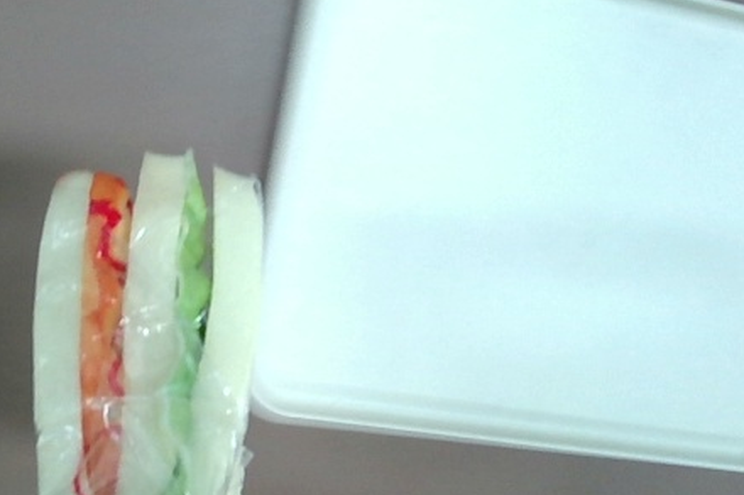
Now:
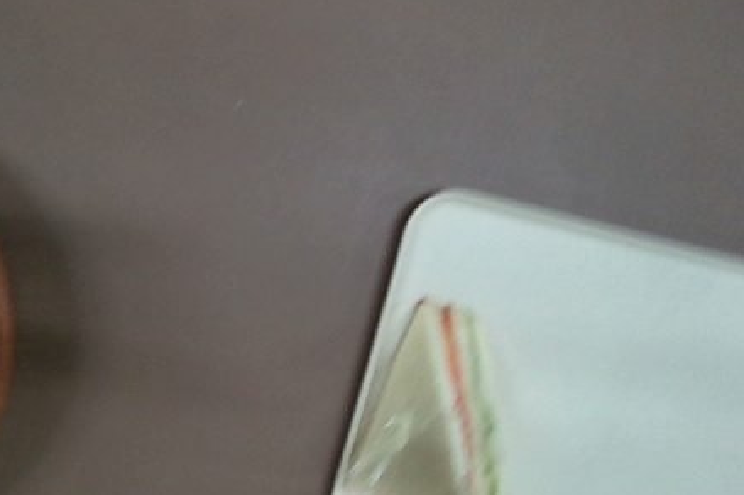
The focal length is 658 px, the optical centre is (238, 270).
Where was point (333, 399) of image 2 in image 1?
hidden
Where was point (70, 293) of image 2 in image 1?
out of view
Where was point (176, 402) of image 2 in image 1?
[11, 249]
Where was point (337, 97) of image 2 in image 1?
out of view
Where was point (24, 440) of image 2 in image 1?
out of view
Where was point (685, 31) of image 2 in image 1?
out of view
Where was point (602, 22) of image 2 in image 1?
out of view
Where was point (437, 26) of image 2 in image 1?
out of view
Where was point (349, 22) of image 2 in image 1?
out of view
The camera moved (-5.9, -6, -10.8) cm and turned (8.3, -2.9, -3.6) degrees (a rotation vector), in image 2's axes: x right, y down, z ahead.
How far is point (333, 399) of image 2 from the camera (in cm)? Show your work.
In image 1: hidden, so can't triangulate
Estimated depth ≈ 45.9 cm
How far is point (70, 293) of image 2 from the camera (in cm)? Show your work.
In image 1: out of view, so can't triangulate
Estimated depth ≈ 44.4 cm
